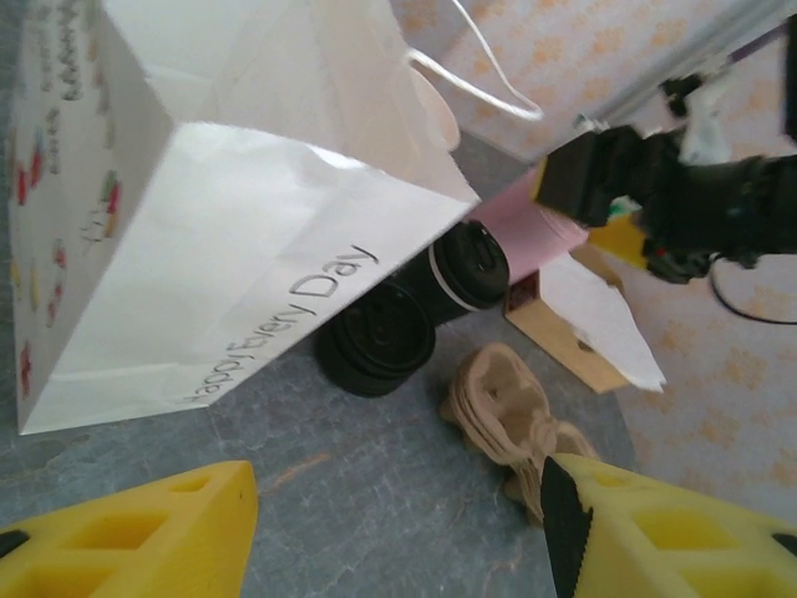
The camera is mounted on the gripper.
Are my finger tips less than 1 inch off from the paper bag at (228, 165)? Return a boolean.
false
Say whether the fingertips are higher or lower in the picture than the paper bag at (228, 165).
lower
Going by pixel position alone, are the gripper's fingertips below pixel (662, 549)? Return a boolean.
false
